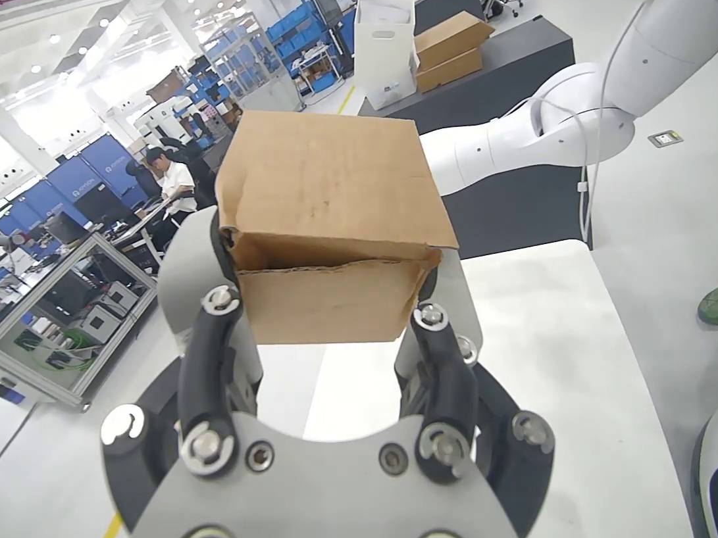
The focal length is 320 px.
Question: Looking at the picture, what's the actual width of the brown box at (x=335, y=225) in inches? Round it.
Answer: 3 inches

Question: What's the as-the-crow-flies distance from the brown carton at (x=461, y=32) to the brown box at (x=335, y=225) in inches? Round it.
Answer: 46 inches

